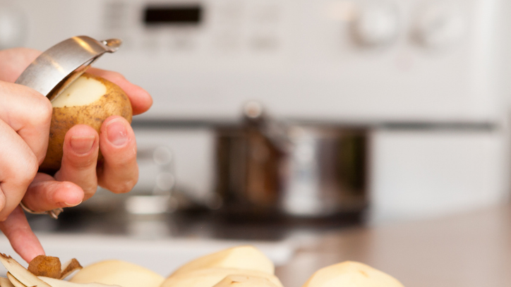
What's the depth to the stainless steel pot?
1) 1.73 meters
2) 2.74 meters
Answer: 1)
